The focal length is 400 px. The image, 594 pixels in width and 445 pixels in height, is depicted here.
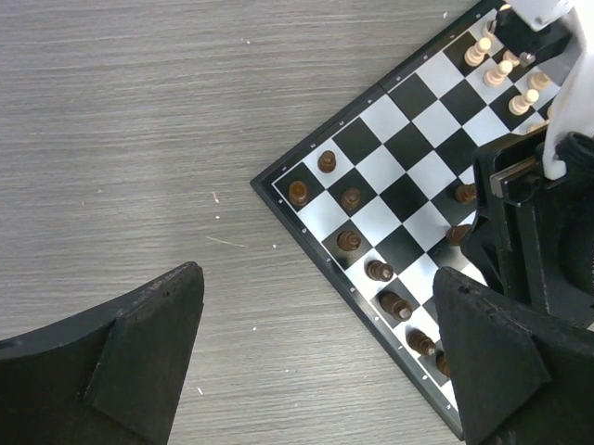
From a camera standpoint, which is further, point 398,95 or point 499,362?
point 398,95

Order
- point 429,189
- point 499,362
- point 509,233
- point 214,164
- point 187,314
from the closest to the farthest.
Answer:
point 499,362 → point 187,314 → point 509,233 → point 429,189 → point 214,164

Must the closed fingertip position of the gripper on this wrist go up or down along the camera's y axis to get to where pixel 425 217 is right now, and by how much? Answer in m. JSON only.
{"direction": "up", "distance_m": 0.023}

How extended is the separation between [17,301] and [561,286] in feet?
1.320

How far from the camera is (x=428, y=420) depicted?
338 mm

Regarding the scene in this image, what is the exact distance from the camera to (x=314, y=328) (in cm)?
34.6

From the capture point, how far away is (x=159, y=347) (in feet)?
0.363

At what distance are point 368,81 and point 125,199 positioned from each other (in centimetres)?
24.1

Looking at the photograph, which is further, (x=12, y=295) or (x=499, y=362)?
(x=12, y=295)

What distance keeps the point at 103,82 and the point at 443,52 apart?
0.994ft

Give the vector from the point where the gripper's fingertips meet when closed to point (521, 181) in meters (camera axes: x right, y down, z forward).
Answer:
(0.082, -0.035, 0.005)

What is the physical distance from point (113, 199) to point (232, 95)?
13.9cm

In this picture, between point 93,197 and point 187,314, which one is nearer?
point 187,314

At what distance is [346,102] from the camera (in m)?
0.361

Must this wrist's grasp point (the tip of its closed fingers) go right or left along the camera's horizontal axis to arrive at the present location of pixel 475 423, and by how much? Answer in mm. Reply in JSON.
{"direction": "right", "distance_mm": 41}

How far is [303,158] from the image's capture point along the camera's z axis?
0.342 m

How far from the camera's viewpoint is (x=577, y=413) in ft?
0.203

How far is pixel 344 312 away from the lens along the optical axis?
1.139 feet

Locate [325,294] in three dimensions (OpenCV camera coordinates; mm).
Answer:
(25, 63, 349)

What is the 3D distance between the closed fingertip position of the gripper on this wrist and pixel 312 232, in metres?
0.188

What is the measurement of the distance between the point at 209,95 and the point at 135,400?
312 mm

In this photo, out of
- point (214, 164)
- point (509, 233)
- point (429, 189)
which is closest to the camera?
point (509, 233)

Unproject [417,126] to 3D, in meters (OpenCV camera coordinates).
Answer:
(0.105, -0.083, 0.342)

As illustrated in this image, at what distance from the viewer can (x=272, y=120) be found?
362 mm

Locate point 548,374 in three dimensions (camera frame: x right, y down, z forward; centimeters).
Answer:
(4.6, 2.8, 7.0)

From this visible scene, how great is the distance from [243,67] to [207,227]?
5.83 inches

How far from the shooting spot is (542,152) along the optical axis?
0.153 m
